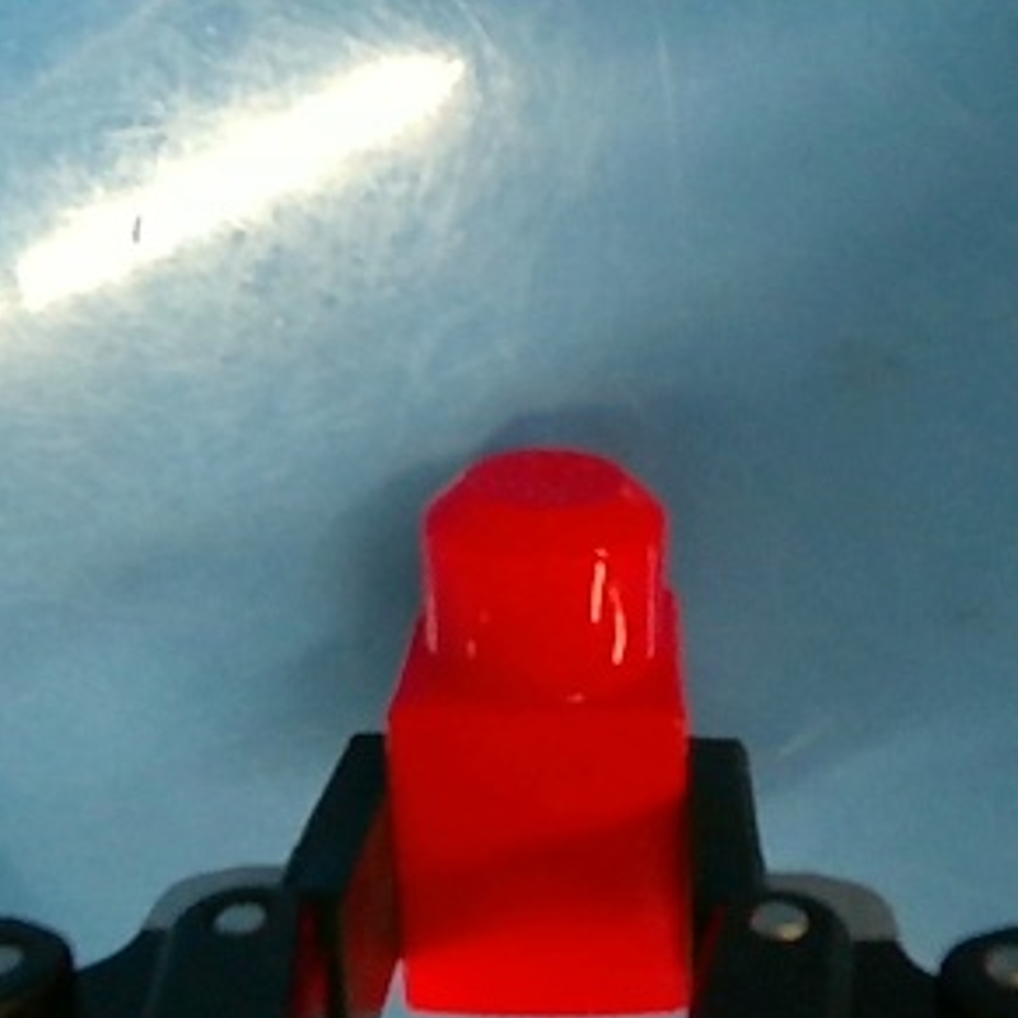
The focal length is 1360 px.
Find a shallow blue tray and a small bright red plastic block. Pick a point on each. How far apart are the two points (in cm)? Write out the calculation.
Shallow blue tray: at (960, 36), depth ≈ 15.2 cm
Small bright red plastic block: at (540, 694), depth ≈ 13.8 cm
Gap across the image ≈ 8.4 cm
Depth gap = 15.2 − 13.8 = 1.4 cm
Distance = √(gap across the image² + depth gap²) = √(8.4² + 1.4²) = 8.5 cm
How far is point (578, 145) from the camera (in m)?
0.155
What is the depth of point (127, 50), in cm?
15.2
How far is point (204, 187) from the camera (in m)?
0.156
